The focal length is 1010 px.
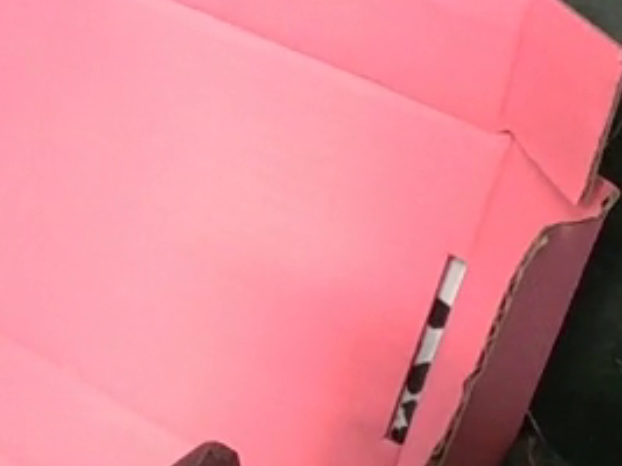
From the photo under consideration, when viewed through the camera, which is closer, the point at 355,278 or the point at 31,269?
the point at 355,278

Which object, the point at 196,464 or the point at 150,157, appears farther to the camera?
the point at 150,157

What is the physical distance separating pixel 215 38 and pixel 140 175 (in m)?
0.029

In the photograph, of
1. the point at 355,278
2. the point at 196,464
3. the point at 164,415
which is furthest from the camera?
the point at 164,415

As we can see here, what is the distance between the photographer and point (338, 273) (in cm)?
17.1

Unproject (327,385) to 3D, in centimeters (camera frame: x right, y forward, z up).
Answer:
(0.3, 17.4, -2.6)

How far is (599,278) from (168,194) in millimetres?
79

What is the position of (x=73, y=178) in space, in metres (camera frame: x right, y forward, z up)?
(-0.044, 0.198, 0.010)

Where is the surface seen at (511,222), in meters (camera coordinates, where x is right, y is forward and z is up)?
(0.031, 0.153, 0.002)

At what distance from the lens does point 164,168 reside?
18.8 centimetres

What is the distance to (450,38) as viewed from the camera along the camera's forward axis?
158 millimetres

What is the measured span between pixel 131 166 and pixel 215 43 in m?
0.028

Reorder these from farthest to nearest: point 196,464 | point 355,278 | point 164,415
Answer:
1. point 164,415
2. point 355,278
3. point 196,464

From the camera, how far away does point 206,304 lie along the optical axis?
7.30 inches

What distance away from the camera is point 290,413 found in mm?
178

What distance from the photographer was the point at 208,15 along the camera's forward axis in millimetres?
182

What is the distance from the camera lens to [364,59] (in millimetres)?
167

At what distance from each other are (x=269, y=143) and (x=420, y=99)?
29 mm

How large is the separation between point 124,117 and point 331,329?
0.182 feet

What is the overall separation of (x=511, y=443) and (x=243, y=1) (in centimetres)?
8.6

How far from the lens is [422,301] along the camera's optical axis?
0.164 meters

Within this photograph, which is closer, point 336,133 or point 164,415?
point 336,133

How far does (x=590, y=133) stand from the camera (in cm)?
14.1
